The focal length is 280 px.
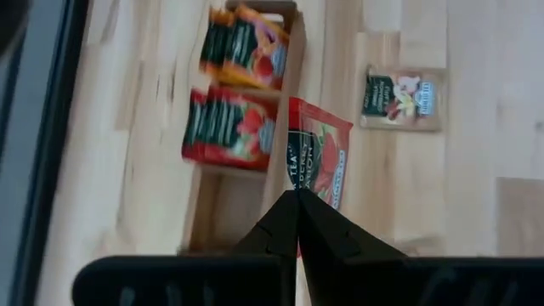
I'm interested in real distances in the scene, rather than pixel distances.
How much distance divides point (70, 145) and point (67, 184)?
0.049 m

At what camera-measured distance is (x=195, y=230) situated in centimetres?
25.8

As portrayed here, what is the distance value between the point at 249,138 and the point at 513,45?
26.9 centimetres

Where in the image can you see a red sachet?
(317,161)

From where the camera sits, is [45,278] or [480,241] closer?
[480,241]

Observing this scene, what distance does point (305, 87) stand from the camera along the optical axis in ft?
0.979

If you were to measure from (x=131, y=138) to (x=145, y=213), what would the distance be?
0.308ft

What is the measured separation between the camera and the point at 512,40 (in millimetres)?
263

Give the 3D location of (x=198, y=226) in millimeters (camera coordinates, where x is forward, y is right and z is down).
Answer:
(263, -72, 67)

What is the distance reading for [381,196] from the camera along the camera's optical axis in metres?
0.269

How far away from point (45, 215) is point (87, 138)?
0.106m

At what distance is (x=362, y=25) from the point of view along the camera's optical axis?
295 mm

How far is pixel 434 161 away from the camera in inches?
10.35

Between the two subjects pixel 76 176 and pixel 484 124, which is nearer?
pixel 484 124

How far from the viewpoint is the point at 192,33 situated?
337mm

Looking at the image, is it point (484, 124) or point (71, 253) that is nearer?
point (484, 124)

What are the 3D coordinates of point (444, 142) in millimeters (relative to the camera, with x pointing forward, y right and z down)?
(263, 164, -13)

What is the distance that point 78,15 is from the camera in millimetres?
368
